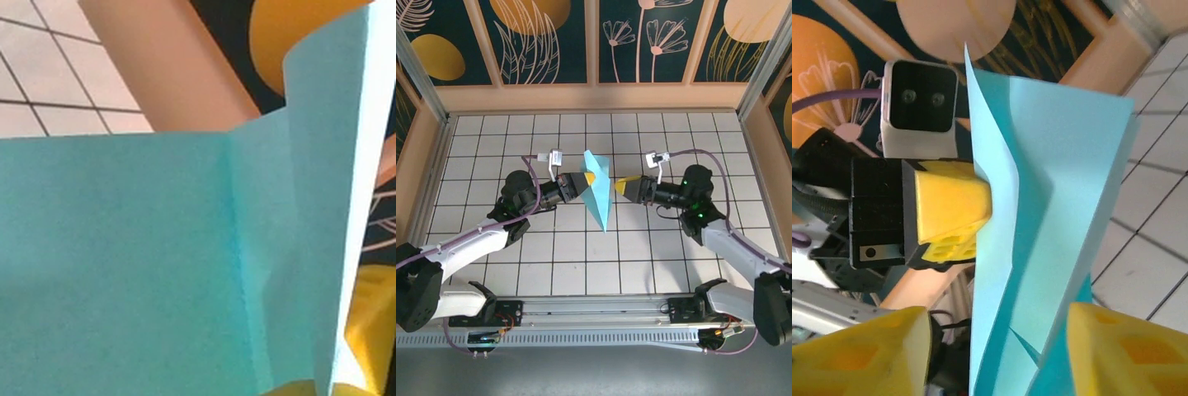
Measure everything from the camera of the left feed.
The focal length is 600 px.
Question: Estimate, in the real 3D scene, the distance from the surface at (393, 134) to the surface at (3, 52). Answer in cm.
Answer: Roughly 41.9 cm.

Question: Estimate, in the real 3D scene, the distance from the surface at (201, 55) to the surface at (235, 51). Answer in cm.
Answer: Roughly 4.5 cm.

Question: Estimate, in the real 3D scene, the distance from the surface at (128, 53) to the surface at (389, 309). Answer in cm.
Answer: Roughly 68.7 cm.

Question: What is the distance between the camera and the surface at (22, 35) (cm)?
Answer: Roughly 63.0 cm.

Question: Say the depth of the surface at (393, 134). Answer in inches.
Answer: Roughly 26.9 in.

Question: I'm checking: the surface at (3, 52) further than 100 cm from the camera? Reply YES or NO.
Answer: NO.

